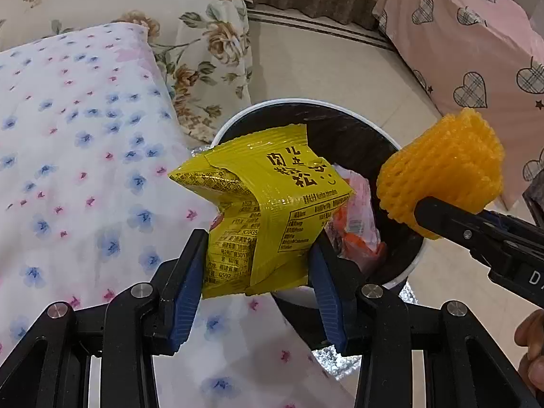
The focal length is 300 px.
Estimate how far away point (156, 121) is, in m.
0.21
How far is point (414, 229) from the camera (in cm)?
16.5
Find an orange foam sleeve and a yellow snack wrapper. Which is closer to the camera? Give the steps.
Orange foam sleeve: pixel (454, 163), depth ≈ 12.9 cm
Yellow snack wrapper: pixel (276, 193), depth ≈ 9.5 cm
Depths: 9.5 < 12.9
Closer to the camera: yellow snack wrapper
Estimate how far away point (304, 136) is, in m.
0.13
